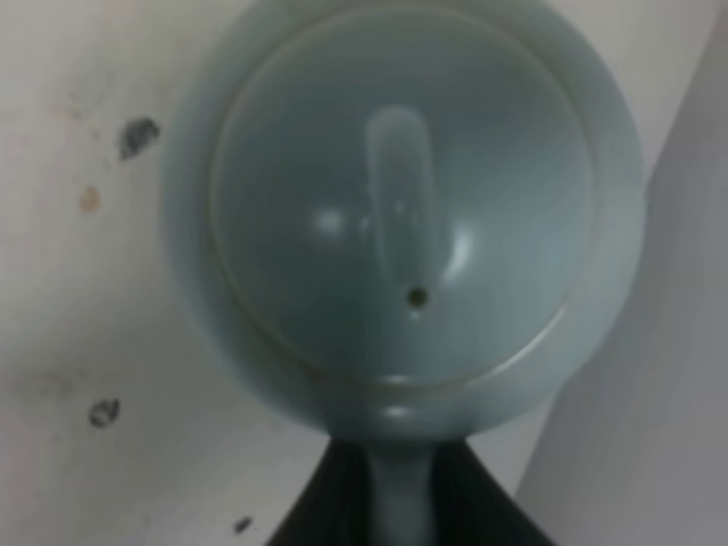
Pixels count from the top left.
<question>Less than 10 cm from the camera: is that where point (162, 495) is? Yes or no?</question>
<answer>no</answer>
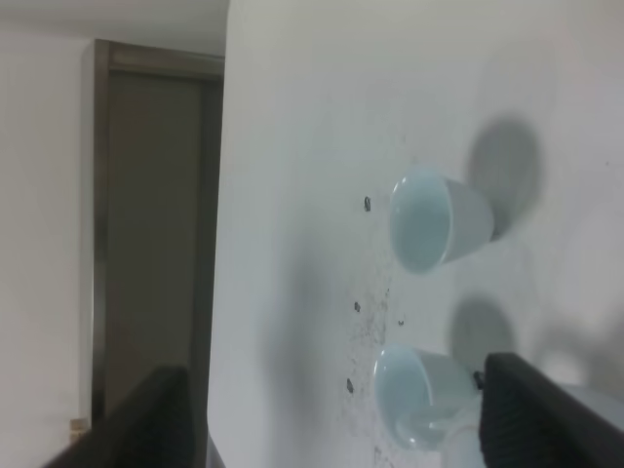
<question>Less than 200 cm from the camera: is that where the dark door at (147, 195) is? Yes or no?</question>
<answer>yes</answer>
